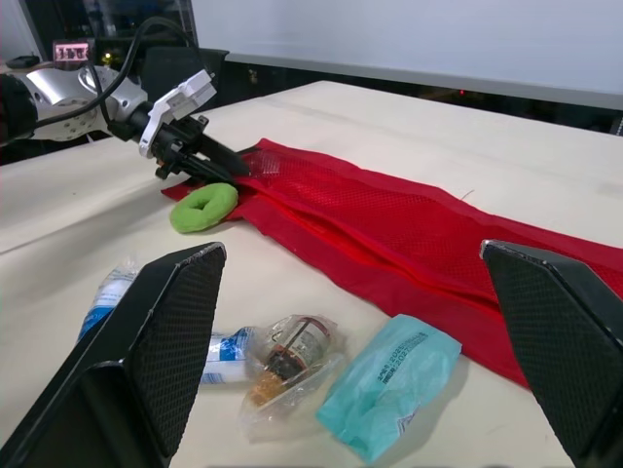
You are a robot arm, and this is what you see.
| farther one between the surface at (x=179, y=276) and the surface at (x=372, y=424) | the surface at (x=372, y=424) |
| range the surface at (x=342, y=451) to the surface at (x=355, y=351) | 2.5 inches |
| point-to-point distance the surface at (x=372, y=424)–the surface at (x=34, y=275) | 13.0 inches |
| the surface at (x=34, y=275) distance from lens | 13.6 inches |
| camera depth of the surface at (x=355, y=351) | 9.8 inches |
| further back: the surface at (x=448, y=375) or the surface at (x=411, y=275) | the surface at (x=411, y=275) |
| measured depth of the surface at (x=342, y=451) | 7.8 inches |
| 3D dist the surface at (x=411, y=275) to the surface at (x=448, y=375) | 3.9 inches |
